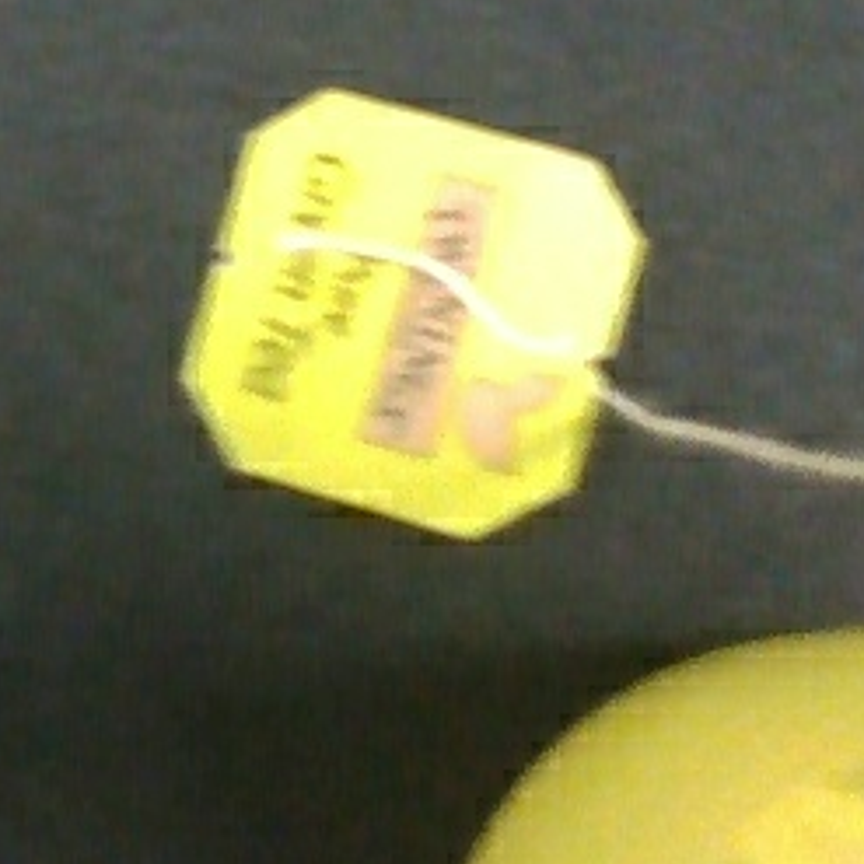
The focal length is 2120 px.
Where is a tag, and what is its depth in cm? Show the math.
Position in the image: (344, 379)
Opposite edges: (359, 506), (463, 125)
Apparent size = √((463 - 359)² + (506 - 125)²) = 395 px
True size ≈ 2.9 cm
Distance from the camera = focal length × true size / apparent size = 2120 × 2.9 / 395 = 15.6 cm
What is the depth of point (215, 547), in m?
0.16
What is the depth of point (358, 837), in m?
0.15
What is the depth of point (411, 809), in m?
0.15
